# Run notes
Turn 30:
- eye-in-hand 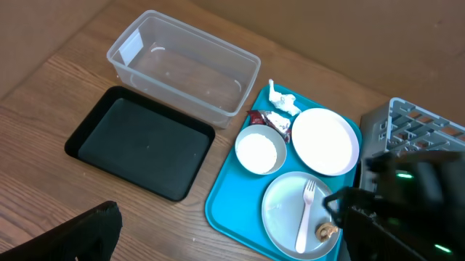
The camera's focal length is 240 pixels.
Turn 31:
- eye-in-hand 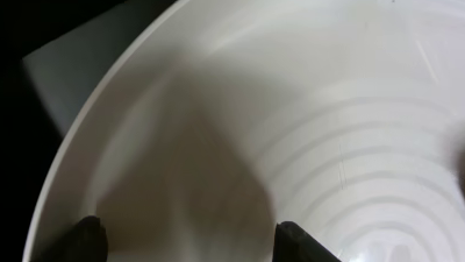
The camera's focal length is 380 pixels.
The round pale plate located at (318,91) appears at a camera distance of 10.6 cm.
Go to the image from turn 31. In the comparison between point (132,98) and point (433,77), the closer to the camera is point (132,98).
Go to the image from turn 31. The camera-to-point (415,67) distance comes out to 11.0 cm.
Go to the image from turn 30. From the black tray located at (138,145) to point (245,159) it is 24.6 cm.
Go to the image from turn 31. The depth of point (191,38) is 8.7 cm.
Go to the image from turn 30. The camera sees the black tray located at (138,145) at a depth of 53.5 cm.
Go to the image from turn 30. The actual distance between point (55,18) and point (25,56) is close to 11.4 cm.
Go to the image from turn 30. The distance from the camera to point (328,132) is 63.3 cm.
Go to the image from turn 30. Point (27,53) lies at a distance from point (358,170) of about 84.1 cm.
